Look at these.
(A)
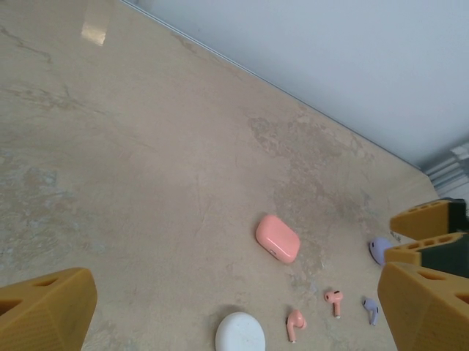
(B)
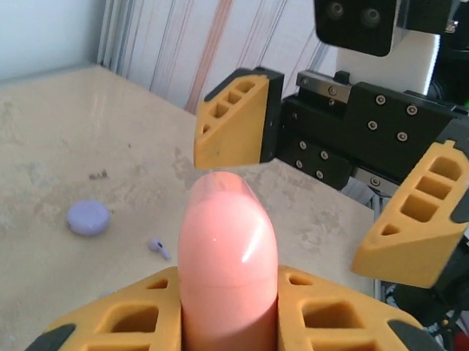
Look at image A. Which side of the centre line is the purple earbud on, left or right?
right
